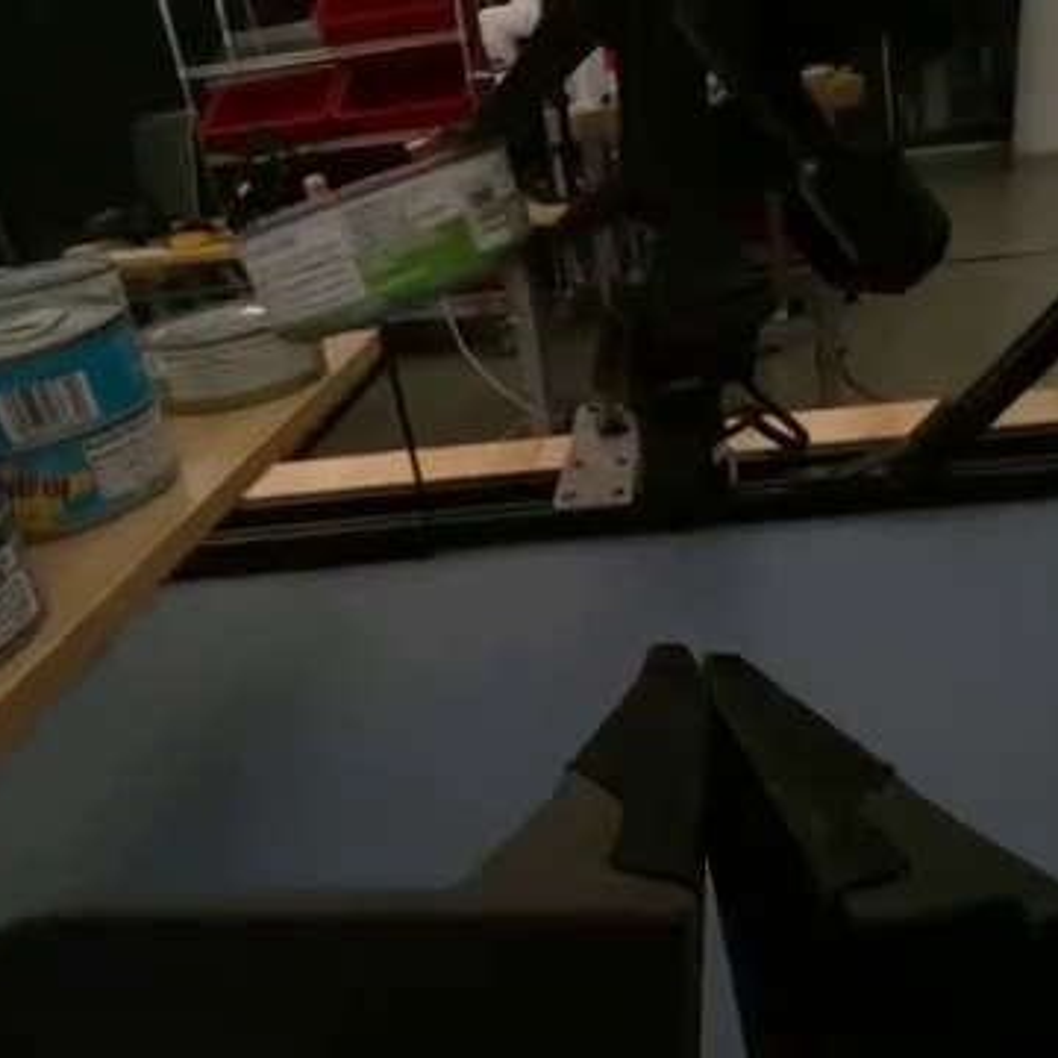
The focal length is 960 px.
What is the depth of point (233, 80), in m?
3.56
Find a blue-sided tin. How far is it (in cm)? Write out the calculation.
Position in the image: (77, 480)
Edge pixels: (77, 438), (105, 519)
Size in the image = sqrt((105 - 77)^2 + (519 - 438)^2) = 86 px
True size: about 2.9 cm
Depth = focal length * true size / size in the image = 960 * 2.9 / 86 = 32.4 cm
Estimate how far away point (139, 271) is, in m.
2.78
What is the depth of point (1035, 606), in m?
0.47
